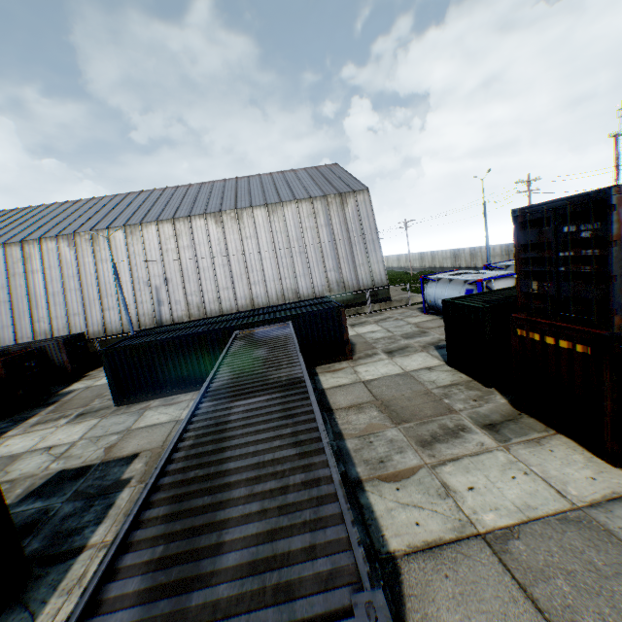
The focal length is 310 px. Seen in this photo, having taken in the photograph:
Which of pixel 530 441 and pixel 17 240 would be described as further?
pixel 17 240

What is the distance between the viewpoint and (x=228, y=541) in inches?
125

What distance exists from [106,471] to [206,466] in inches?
316

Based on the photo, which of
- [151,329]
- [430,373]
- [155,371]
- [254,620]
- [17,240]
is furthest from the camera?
[17,240]

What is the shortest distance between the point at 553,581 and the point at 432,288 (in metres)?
18.9

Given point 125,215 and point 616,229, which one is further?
point 125,215

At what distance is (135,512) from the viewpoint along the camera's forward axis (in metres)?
3.65

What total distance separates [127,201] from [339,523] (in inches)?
1599

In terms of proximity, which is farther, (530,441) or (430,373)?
(430,373)

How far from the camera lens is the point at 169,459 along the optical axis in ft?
15.8

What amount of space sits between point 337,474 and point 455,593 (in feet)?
11.4

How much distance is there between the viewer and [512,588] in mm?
4891

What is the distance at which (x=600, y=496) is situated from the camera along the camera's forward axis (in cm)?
622

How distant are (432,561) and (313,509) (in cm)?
377

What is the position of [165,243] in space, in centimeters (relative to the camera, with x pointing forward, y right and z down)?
(2845, -1329, -618)

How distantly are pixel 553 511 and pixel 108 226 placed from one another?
34126mm

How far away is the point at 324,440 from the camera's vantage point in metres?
4.43

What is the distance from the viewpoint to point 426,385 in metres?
12.2

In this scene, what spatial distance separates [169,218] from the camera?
2880 centimetres

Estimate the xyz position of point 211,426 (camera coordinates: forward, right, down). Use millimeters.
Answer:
(5715, -1831, 2116)

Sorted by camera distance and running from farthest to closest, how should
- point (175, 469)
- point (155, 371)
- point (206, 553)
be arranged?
point (155, 371) → point (175, 469) → point (206, 553)

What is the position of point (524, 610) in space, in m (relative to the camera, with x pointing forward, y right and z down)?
(4.58, 3.14, 4.42)

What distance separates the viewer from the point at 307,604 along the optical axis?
2.46m
